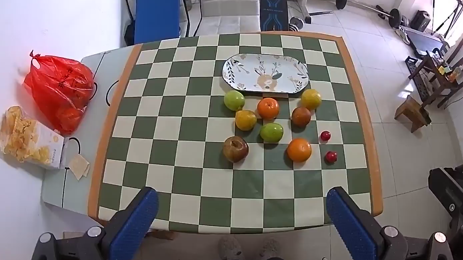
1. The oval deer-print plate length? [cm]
27.7 cm
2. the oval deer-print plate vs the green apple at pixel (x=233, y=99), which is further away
the oval deer-print plate
